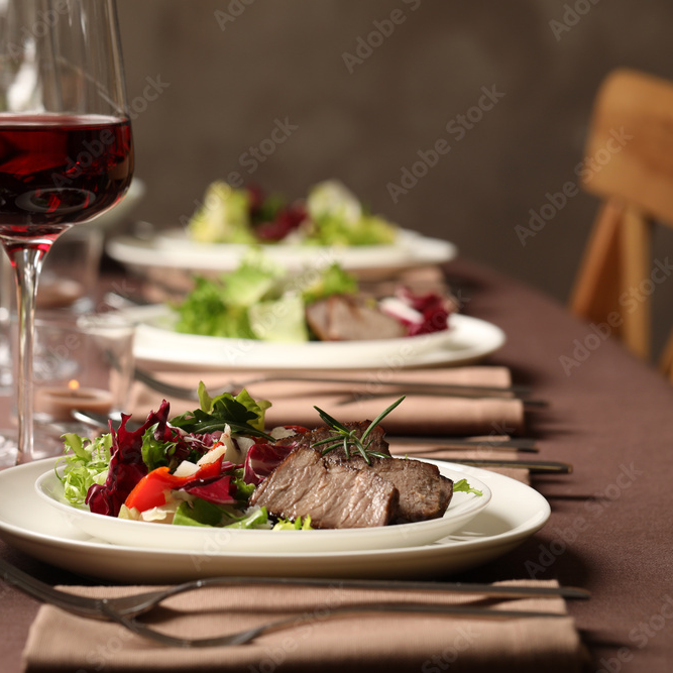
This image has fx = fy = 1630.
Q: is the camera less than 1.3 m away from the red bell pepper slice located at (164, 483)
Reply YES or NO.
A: YES
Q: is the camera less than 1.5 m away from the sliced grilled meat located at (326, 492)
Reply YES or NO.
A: YES
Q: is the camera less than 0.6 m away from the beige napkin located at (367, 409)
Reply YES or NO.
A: NO
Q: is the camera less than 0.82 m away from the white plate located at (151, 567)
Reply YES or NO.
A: YES
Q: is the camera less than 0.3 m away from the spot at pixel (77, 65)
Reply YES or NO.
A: NO
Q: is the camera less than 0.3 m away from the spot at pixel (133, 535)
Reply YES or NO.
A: NO
